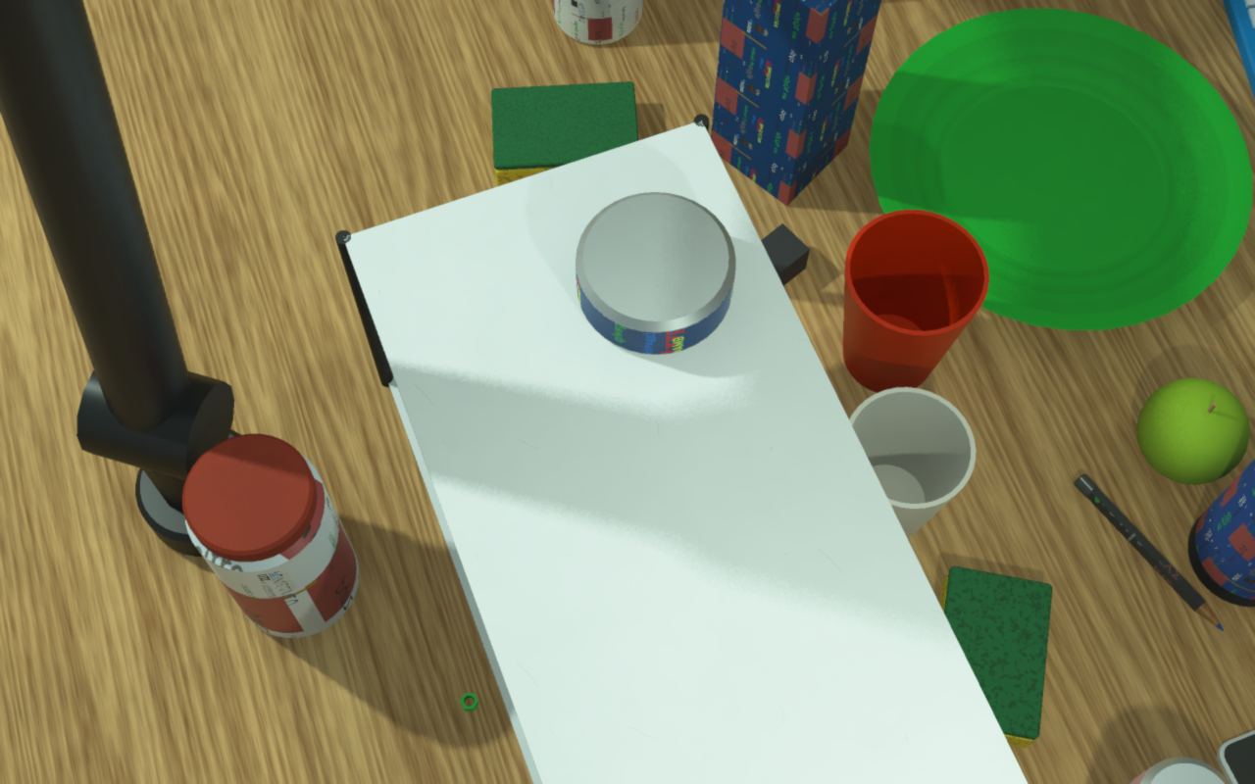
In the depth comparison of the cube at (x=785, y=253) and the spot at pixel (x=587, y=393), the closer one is the spot at pixel (x=587, y=393).
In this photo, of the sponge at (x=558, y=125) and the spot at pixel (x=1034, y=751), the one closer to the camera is the spot at pixel (x=1034, y=751).
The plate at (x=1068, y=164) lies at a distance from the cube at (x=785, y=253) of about 0.224 m.
